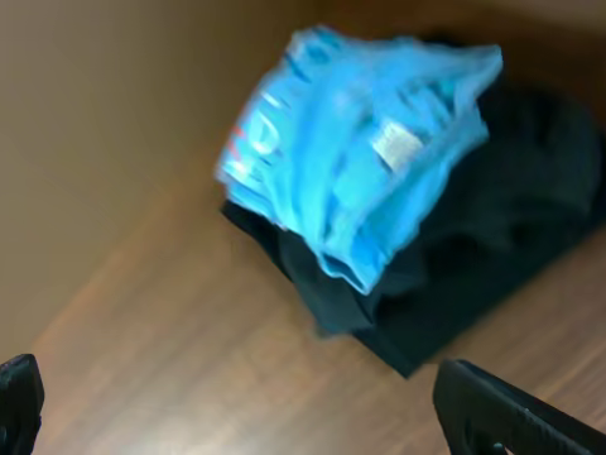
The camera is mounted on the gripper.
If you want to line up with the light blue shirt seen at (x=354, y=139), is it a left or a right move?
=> right
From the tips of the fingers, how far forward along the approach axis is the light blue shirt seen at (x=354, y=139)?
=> 0.254 m
